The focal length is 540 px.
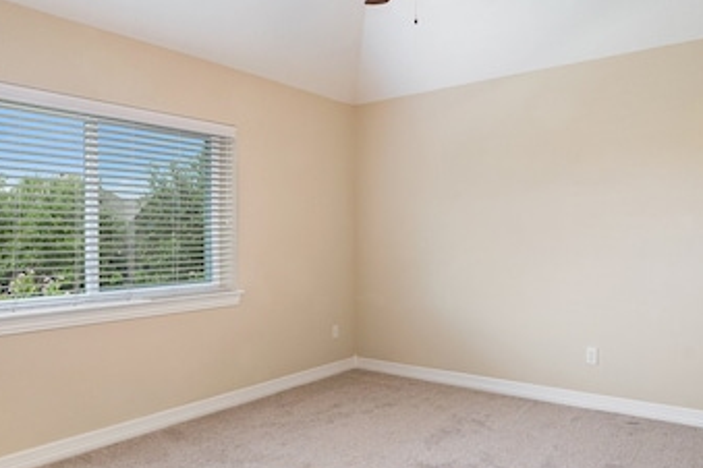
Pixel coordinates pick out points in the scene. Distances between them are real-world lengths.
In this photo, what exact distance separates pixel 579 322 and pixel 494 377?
2.76 ft

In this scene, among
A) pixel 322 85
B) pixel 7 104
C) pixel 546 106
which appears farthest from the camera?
pixel 322 85

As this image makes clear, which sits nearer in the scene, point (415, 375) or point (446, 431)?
point (446, 431)

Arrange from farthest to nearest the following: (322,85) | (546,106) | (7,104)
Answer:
(322,85) > (546,106) > (7,104)

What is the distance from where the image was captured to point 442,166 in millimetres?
4574

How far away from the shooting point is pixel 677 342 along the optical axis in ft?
11.2

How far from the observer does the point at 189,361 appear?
3831 mm

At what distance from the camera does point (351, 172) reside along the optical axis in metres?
5.12

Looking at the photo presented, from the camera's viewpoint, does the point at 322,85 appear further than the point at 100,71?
Yes

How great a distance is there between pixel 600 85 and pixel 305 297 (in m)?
2.83

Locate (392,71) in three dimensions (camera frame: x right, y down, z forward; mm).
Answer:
(376, -1380, 4631)

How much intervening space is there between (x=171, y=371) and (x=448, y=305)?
2.19m

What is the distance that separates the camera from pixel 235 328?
13.5 feet

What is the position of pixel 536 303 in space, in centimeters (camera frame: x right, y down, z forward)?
(143, 53, 404)

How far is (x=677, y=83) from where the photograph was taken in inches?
134

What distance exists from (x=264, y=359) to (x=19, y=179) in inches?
81.3

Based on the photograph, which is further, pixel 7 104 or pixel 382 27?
pixel 382 27

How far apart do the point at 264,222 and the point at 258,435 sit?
5.30 feet

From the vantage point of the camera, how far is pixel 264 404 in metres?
4.08

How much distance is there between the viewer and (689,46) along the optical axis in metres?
3.34

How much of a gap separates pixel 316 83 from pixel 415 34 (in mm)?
933

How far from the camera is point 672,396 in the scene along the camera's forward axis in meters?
3.41

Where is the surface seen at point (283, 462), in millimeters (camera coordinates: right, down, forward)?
(-360, 1266, 3032)
